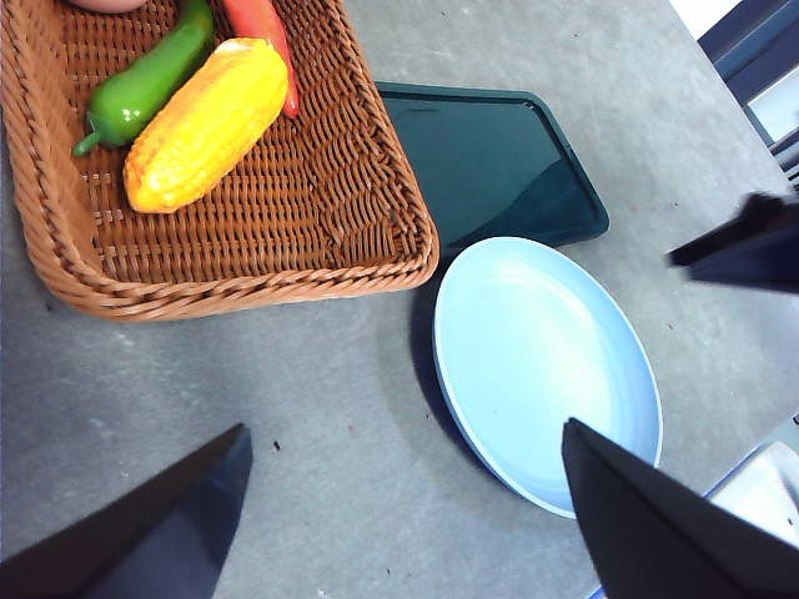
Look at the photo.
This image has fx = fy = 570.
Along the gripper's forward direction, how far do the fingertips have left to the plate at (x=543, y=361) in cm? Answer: 26.8 cm
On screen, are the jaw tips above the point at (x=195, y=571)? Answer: Yes
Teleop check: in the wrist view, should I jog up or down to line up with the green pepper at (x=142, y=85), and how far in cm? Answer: Up 7.2 cm
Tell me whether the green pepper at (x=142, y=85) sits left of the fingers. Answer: Yes
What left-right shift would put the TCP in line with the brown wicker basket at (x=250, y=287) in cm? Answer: Left 7.1 cm
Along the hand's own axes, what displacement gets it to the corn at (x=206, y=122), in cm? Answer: Left 10.5 cm, then up 5.4 cm, then forward 20.1 cm
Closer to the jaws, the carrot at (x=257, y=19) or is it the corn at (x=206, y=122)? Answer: The corn
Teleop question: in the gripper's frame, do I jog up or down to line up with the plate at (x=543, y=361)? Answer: Down
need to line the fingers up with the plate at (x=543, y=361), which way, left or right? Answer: Right
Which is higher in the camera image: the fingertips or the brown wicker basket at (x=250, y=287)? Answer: The brown wicker basket at (x=250, y=287)
